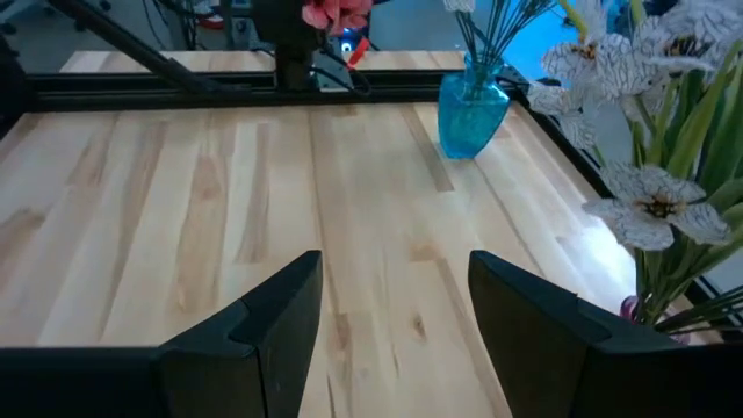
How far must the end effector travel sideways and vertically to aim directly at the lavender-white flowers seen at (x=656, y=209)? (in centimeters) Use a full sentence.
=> Before approaching the lavender-white flowers seen at (x=656, y=209), the arm must first move 7.6 cm to the right and 1.5 cm up.
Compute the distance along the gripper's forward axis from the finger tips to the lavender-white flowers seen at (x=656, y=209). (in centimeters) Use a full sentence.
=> Moving straight along its axis, the tool tip reaches the level of the lavender-white flowers seen at (x=656, y=209) after 0.9 cm.
